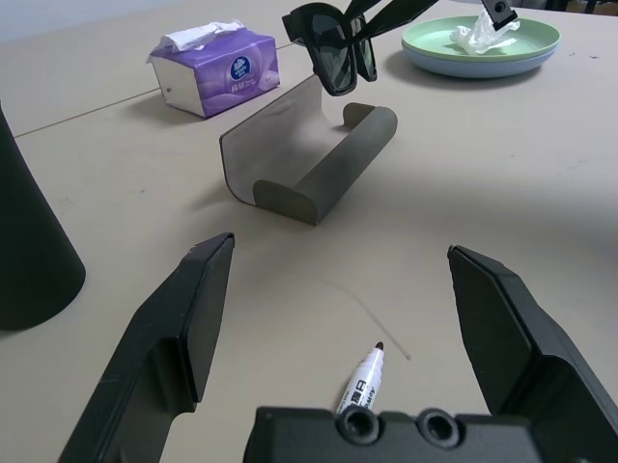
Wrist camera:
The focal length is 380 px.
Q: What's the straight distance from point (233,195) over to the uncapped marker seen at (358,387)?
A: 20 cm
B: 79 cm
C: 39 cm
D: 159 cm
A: A: 20 cm
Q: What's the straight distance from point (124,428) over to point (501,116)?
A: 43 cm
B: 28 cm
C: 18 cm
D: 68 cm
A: A: 43 cm
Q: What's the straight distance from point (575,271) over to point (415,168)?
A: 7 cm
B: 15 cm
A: B: 15 cm
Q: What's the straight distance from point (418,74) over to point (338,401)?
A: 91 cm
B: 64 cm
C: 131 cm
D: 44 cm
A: D: 44 cm
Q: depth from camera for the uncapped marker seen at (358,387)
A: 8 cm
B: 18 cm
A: B: 18 cm
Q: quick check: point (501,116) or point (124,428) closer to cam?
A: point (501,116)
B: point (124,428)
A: B: point (124,428)
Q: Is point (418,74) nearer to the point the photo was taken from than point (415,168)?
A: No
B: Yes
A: A: No
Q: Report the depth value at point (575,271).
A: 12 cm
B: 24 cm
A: B: 24 cm
